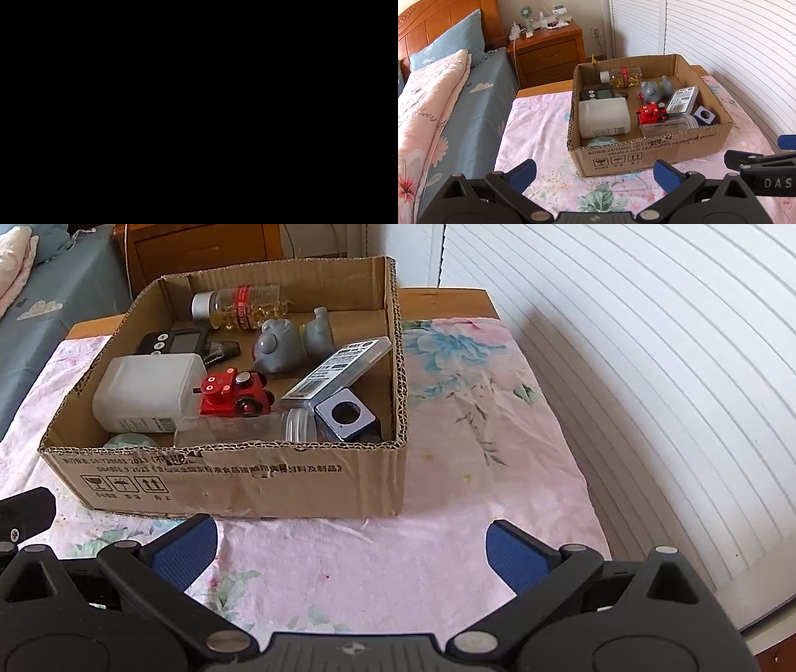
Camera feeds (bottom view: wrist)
[INFO] farther from viewpoint the cardboard box located at <233, 483> vs the white plastic jug located at <148, 392>: the white plastic jug
[INFO] closest between the labelled case located at <337, 374> and the capsule bottle located at <239, 307>: the labelled case
[INFO] the capsule bottle located at <239, 307> grip opening: 1.7 in
